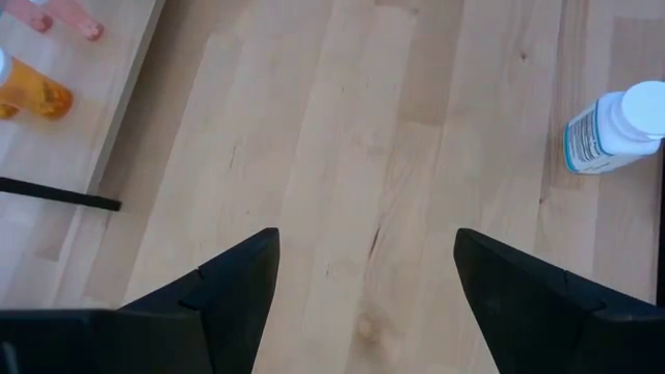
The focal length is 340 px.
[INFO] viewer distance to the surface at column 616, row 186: 293 mm
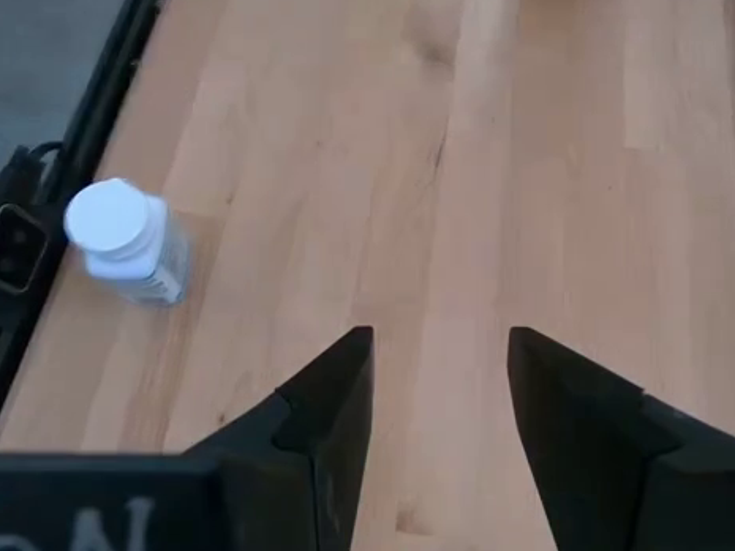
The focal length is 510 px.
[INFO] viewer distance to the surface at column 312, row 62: 404 mm
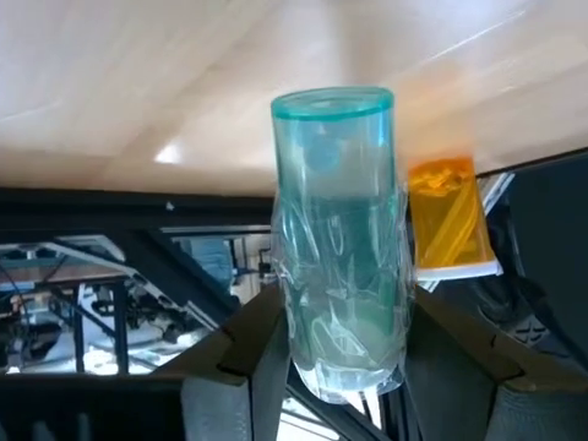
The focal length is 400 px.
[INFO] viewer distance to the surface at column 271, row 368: 74 mm
